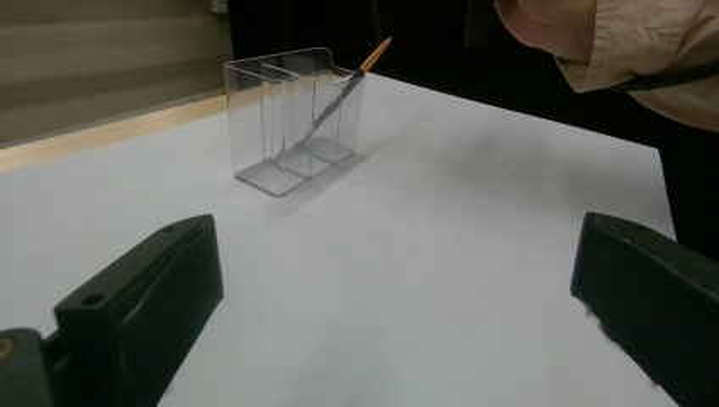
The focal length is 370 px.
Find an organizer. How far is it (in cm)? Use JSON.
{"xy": [292, 95], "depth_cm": 27.8}
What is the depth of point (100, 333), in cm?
5.5
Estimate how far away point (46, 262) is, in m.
0.23
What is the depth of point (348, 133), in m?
0.37
